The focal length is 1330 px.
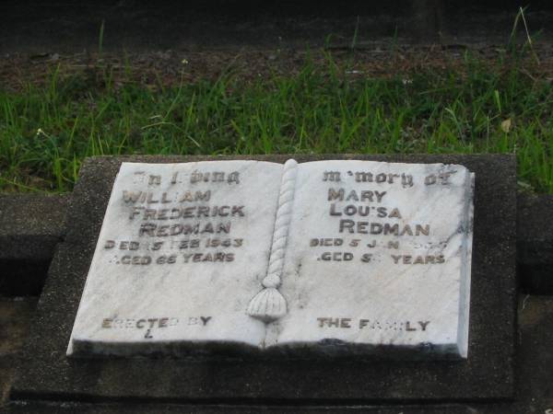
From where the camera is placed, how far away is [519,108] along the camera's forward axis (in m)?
4.17

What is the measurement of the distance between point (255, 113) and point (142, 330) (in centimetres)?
140

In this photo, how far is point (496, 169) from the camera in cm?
326

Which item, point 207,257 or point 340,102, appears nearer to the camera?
point 207,257

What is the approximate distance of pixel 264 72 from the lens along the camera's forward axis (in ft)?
15.0

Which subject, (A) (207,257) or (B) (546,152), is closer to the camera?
(A) (207,257)

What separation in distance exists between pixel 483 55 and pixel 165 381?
209 centimetres

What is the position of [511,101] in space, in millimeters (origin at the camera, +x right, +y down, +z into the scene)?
(741, -332, 4188)

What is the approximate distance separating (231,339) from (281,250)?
0.87ft

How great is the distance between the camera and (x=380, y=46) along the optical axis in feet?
15.5

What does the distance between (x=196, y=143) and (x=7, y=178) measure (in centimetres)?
58

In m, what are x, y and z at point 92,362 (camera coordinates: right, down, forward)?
(-0.41, 0.35, 2.99)

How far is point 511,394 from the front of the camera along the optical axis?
9.22ft

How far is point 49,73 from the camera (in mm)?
4645

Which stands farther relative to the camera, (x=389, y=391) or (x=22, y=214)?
(x=22, y=214)

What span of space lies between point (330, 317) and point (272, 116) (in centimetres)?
137

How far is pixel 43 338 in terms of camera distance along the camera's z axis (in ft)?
10.1

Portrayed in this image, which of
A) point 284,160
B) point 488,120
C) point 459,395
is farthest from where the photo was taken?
point 488,120

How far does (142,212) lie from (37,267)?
0.37 meters

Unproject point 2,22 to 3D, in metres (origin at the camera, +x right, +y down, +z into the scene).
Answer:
(-1.06, -0.71, 5.14)

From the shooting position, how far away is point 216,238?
122 inches

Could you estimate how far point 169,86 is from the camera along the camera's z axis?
452 cm

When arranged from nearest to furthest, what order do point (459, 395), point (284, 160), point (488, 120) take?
point (459, 395), point (284, 160), point (488, 120)
